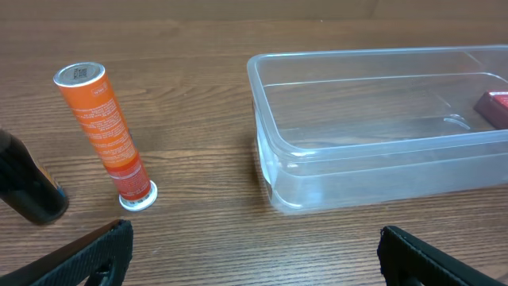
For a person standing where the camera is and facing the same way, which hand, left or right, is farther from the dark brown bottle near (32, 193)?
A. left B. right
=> B. right
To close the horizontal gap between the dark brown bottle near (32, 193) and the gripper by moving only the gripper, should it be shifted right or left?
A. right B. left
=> B. left
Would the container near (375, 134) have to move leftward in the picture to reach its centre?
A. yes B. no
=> A. yes
